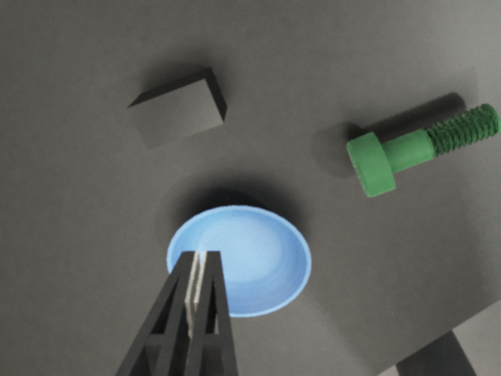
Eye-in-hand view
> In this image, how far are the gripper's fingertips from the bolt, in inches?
6.8 inches
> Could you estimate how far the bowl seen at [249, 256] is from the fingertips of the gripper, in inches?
7.9 inches
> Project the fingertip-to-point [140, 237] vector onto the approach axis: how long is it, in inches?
6.4 inches
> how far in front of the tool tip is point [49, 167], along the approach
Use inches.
6.4 inches
